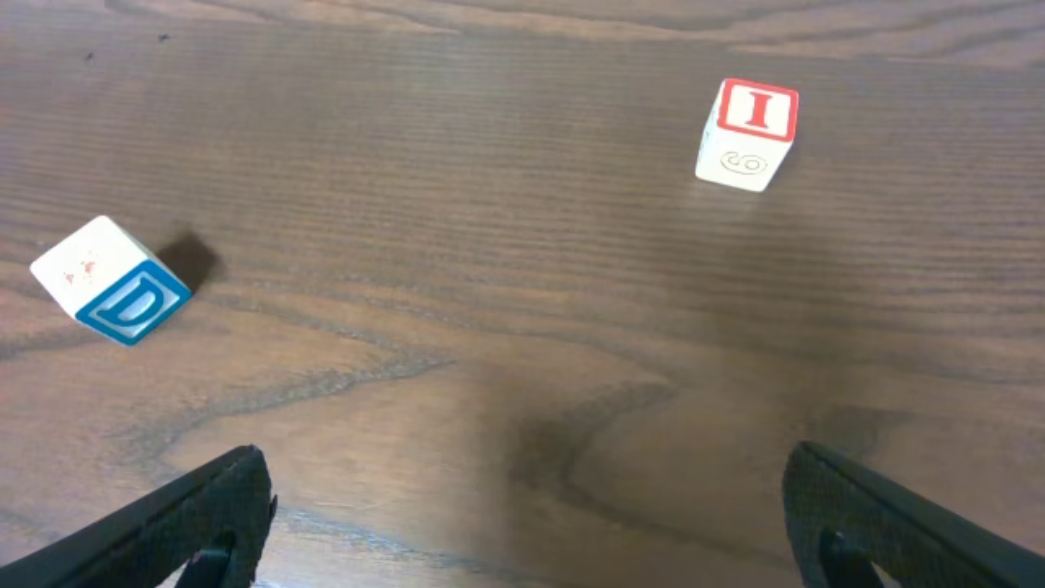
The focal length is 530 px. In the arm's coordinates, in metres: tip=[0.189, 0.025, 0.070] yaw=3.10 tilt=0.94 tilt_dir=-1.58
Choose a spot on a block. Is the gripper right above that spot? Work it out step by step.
Block: at (106, 280)
Spot straight below the gripper: (526, 529)
Error right in the image ≈ -0.143 m
Error up in the image ≈ 0.074 m
Image right, in the arm's axes = (cos(yaw), sin(yaw)) = (cos(3.10), sin(3.10)) = (-0.999, 0.042)
Image up, in the arm's axes = (-sin(yaw), cos(yaw)) = (-0.042, -0.999)
Move = error right · image right + error up · image up = -0.143 · (-0.999, 0.042) + 0.074 · (-0.042, -0.999) = (0.140, -0.080) m
New position = tip + move = (0.189, 0.025) + (0.140, -0.080) = (0.329, -0.055) m
Length of the move = √(0.140² + (-0.080)²) = 0.161 m
Lined up (within 0.02 m)? 0.161 ≥ 0.02, so no
